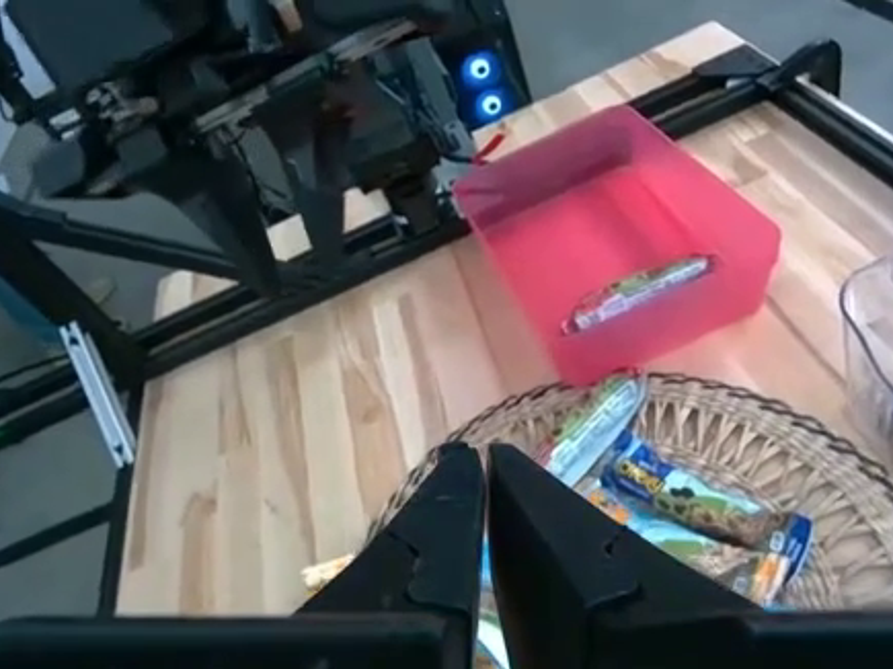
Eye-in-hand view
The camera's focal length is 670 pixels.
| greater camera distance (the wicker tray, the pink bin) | pink bin |
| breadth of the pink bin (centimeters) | 21 |
